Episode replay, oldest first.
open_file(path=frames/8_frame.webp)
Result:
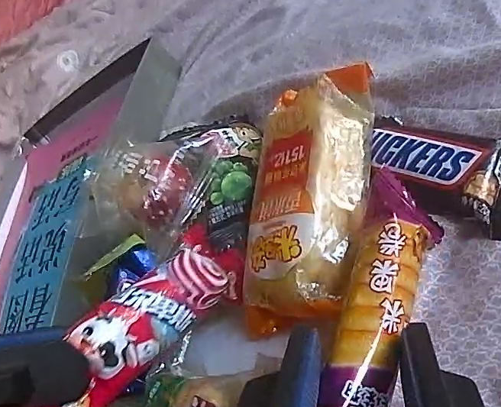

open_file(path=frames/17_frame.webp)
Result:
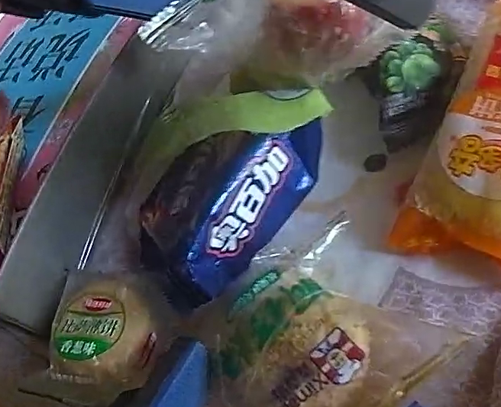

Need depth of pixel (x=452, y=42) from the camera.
About 6.0 in

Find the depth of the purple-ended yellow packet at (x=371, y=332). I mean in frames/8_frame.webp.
About 4.7 in

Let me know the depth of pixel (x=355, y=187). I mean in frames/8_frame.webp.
About 6.4 in

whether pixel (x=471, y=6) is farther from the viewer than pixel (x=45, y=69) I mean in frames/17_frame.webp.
Nope

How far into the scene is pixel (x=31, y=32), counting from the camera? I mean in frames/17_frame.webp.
About 11.5 in

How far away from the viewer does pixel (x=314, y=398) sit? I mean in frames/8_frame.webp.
About 3.9 in

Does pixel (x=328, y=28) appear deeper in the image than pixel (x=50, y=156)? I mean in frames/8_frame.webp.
Nope

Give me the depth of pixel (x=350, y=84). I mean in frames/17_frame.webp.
About 6.7 in

